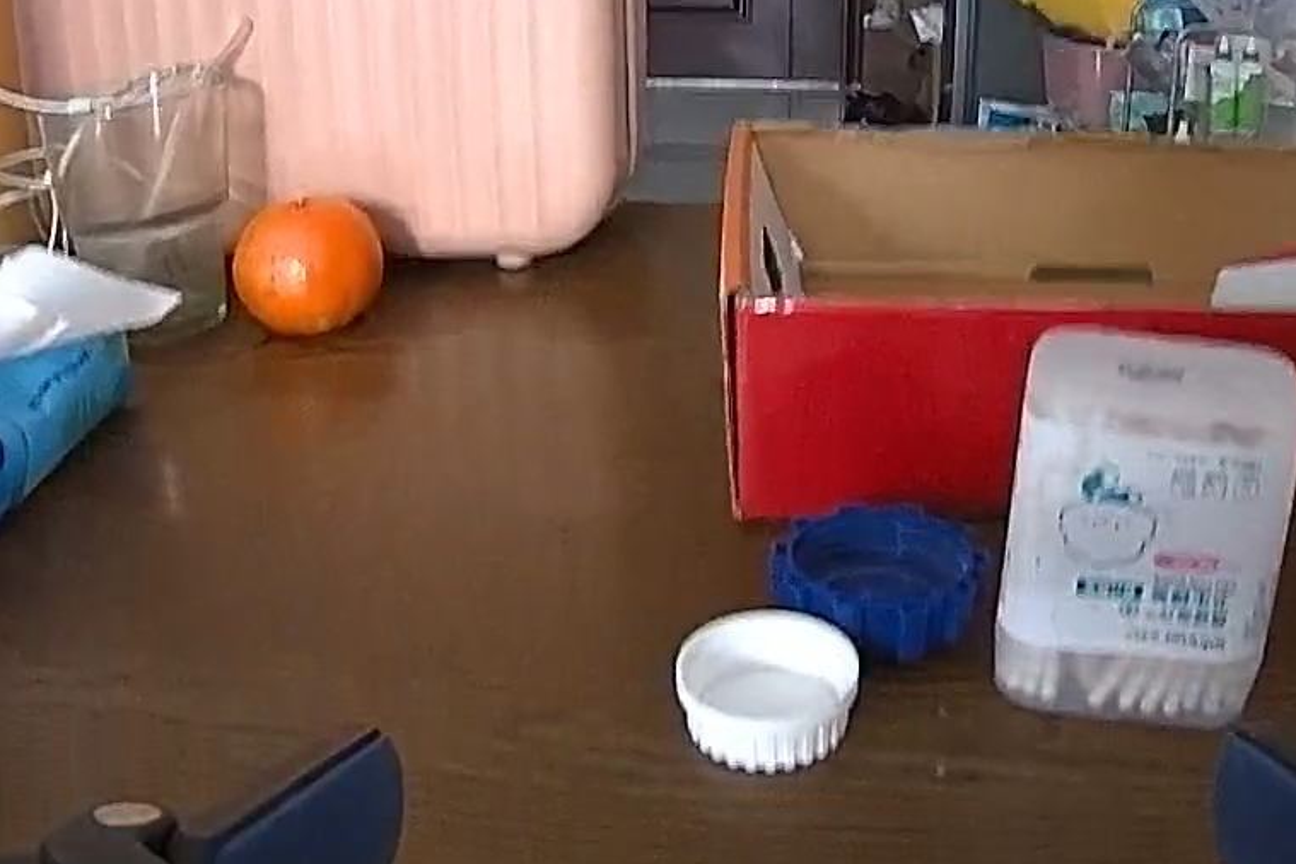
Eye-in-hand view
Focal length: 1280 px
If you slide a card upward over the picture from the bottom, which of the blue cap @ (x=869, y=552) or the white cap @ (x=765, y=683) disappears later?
The blue cap.

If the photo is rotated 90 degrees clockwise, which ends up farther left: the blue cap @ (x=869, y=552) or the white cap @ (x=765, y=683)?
The white cap.

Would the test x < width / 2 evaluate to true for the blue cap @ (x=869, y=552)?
No.

